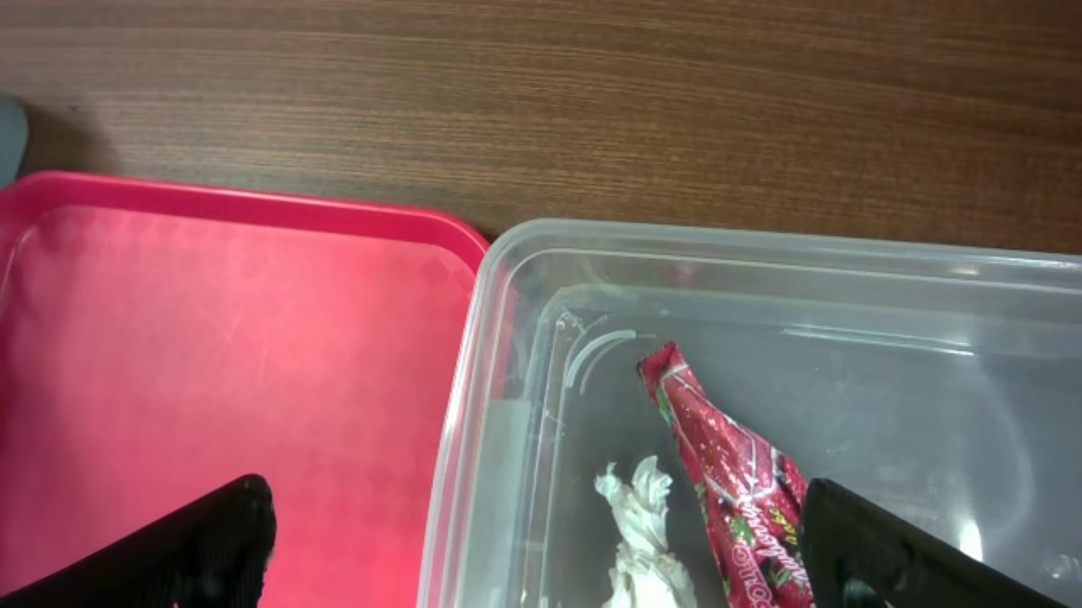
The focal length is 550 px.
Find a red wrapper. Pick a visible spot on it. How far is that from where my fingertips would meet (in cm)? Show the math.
Where the fingertips would meet: pixel (534, 503), depth ≈ 9.5 cm
Red wrapper: pixel (749, 482), depth ≈ 21.3 cm
Forward = object depth − fingertip depth = 21.3 − 9.5 = 11.8 cm
Right of the fingertips ≈ 8.3 cm
Down from the fingertips ≈ 3.5 cm
Straight-line distance = √(forward² + right² + down²) = √(11.8² + 8.3² + 3.5²) = 14.8 cm
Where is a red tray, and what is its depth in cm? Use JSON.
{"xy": [230, 321], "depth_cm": 27.5}
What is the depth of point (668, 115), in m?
0.26
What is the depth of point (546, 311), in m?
0.24
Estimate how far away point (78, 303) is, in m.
0.29
